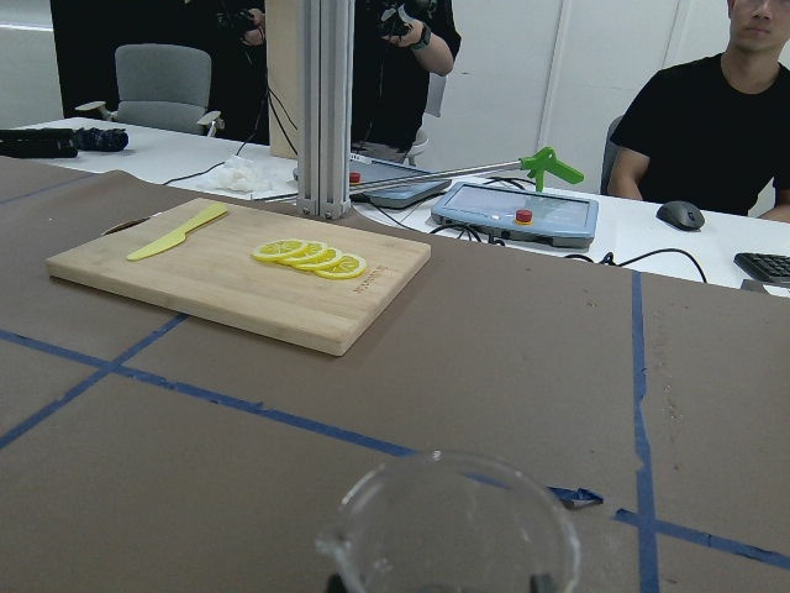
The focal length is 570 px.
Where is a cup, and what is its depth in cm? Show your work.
Location: (440, 521)
Endpoints: (336, 521), (569, 521)
Span in pixels = 569 - 336 = 233 px
Real span ~ 13.8 cm
Depth = focal length * real span / span in pixels = 570 * 13.8 / 233 = 33.8 cm
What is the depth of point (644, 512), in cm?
35.0
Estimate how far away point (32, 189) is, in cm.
81.0
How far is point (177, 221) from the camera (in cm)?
67.7
